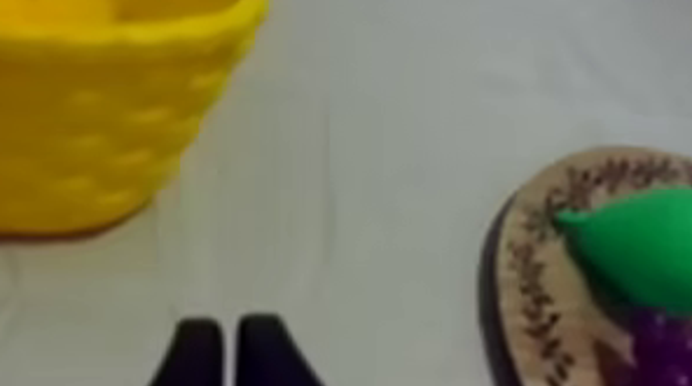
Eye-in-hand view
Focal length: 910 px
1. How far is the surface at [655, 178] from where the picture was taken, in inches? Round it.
22 inches
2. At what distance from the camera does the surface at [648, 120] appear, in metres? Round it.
0.63 metres
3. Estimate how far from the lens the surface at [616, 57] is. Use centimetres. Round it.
69 centimetres
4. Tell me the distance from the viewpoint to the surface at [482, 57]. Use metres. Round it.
0.62 metres
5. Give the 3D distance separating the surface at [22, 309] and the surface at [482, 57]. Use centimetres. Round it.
38 centimetres
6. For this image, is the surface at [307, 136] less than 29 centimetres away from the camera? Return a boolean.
False
